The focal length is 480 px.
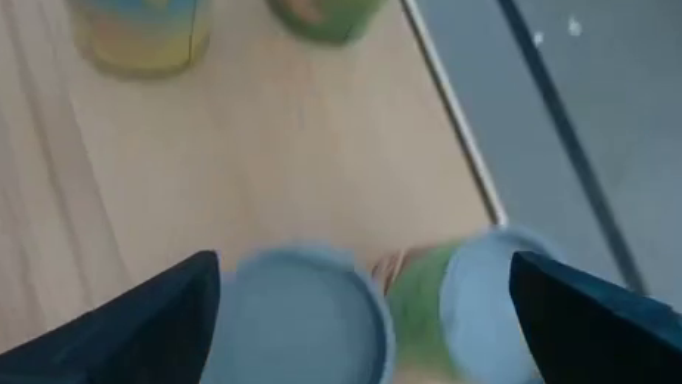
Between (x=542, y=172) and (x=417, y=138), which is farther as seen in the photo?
(x=542, y=172)

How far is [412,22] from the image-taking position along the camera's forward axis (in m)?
0.304

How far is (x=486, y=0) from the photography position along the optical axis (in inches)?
60.68

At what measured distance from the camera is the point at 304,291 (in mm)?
165

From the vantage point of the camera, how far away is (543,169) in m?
1.473

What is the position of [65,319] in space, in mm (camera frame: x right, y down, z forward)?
(-142, 66, 246)

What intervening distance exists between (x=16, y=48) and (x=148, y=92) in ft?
0.311

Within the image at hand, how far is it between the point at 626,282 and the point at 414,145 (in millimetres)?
1495

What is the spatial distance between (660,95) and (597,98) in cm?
29.9

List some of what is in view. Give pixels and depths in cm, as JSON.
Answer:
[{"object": "green can", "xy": [479, 316], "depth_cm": 18.3}]

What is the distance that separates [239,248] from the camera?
23.9 cm

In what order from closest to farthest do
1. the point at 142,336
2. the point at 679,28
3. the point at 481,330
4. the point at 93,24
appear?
1. the point at 142,336
2. the point at 481,330
3. the point at 93,24
4. the point at 679,28

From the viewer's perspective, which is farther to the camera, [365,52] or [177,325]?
[365,52]

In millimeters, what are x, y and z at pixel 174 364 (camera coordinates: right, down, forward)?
(-28, 29, 82)

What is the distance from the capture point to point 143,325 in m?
0.070

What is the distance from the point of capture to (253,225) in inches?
9.59

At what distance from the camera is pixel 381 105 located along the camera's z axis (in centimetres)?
28.2

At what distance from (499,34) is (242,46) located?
144.6 centimetres
